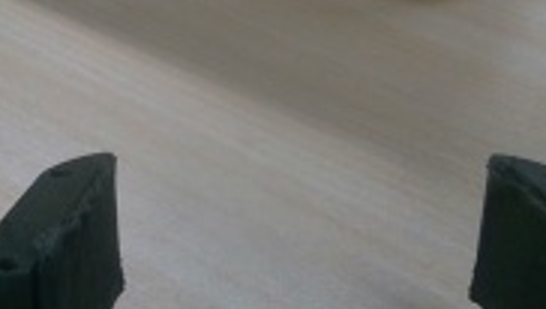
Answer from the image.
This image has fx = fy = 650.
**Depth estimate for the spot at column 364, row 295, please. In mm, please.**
125

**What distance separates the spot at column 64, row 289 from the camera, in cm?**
7.2

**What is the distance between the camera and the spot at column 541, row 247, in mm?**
85

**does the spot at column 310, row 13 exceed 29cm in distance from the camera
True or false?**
false

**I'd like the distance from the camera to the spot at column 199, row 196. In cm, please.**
13.6

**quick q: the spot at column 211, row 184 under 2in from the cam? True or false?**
false

